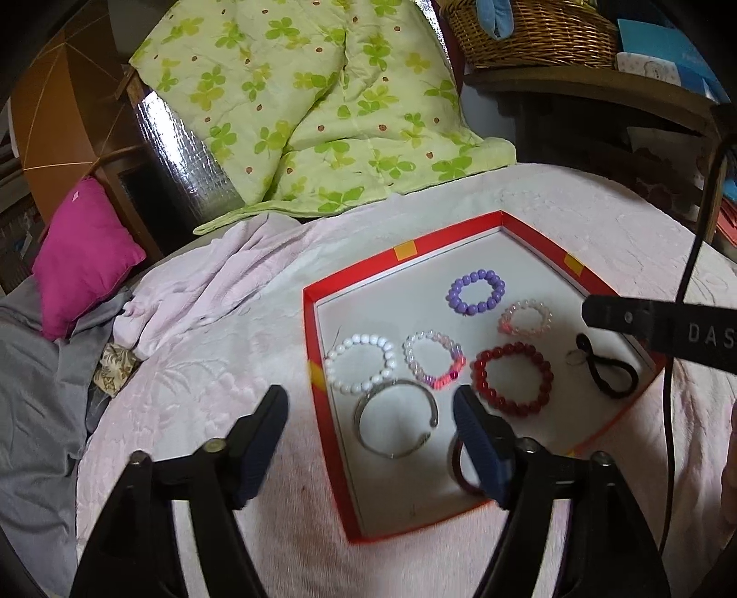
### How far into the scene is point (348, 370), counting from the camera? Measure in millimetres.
242

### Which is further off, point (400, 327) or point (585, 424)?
point (400, 327)

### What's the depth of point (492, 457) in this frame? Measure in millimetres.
70

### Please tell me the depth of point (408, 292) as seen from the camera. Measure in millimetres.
290

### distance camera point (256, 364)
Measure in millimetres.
290

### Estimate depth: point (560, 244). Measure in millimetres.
280

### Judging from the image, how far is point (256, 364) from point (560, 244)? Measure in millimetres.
384

